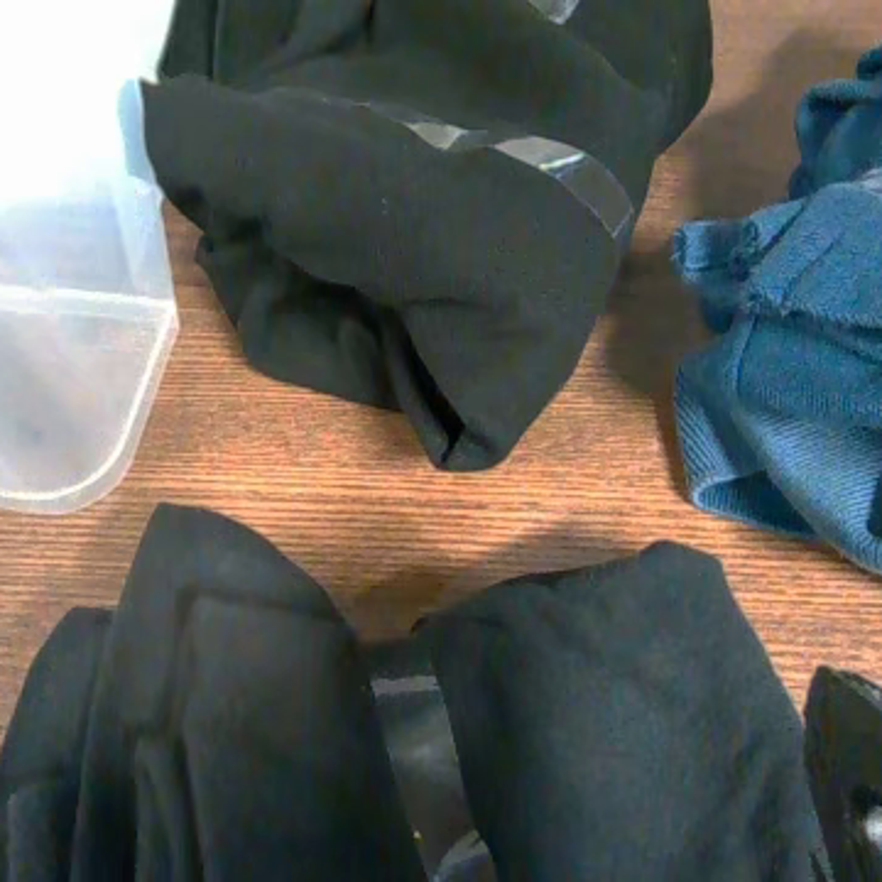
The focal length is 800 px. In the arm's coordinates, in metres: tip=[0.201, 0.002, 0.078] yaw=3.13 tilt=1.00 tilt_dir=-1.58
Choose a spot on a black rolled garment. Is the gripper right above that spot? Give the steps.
Black rolled garment: pixel (395, 711)
Going straight down, the gripper lands at: (364, 809)
Offset right in the picture ~ 0.007 m
Offset up in the picture ~ 0.021 m
Picture right, in the arm's axes = (cos(yaw), sin(yaw)) = (cos(3.13), sin(3.13)) = (-1.000, 0.012)
Picture up, in the arm's axes = (-sin(yaw), cos(yaw)) = (-0.012, -1.000)
Move = offset right * picture right + offset up * picture up = 0.007 * (-1.000, 0.012) + 0.021 * (-0.012, -1.000) = (-0.007, -0.021) m
Target = tip + move = (0.201, 0.002) + (-0.007, -0.021) = (0.194, -0.019) m
Length of the move = sqrt((-0.007)**2 + (-0.021)**2) = 0.022 m
Lined up (within 0.02 m)? 0.022 >= 0.02, so no
